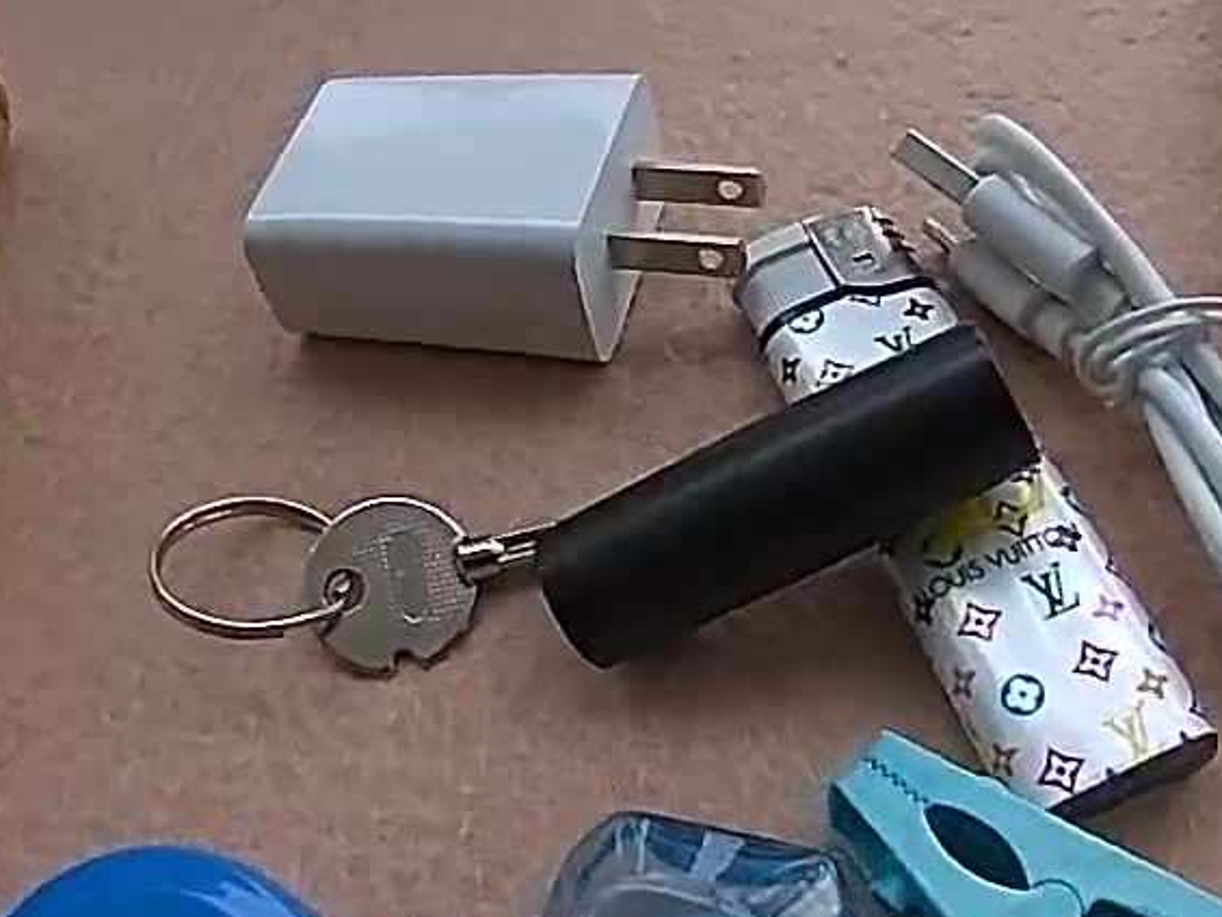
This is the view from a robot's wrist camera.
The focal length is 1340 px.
> Let me know the depth of the keyed black cylinder located at [851, 468]. [inches] Leave out the unit.
5.1
> how long is the thing, the keyed black cylinder located at [851, 468]
[inches] Leave out the unit.
2.0
> Grasp planning: width of the keyed black cylinder located at [851, 468] in inches? Leave out the unit.
0.6
> The patterned lighter located at [1067, 690] is how far from the keyed black cylinder located at [851, 468] in inches? Leave out the unit.
1.2
> What's the z-distance of the patterned lighter located at [1067, 690] from the camera in inches? Leave out the unit.
5.0
